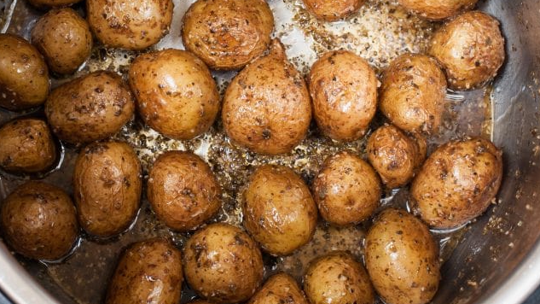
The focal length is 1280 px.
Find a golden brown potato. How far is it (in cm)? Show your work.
Location: (267, 105)
Edge pixels: (260, 152), (277, 40)
Size in the image = √((277 - 260)² + (152 - 40)²) = 113 px
Real size ≈ 4.6 cm
Depth = focal length · real size / size in the image = 1280 · 4.6 / 113 = 52.1 cm
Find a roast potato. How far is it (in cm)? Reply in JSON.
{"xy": [144, 291], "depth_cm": 50.5}
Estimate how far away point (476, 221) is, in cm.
54.7
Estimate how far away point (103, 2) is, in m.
0.532
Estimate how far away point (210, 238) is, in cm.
52.0
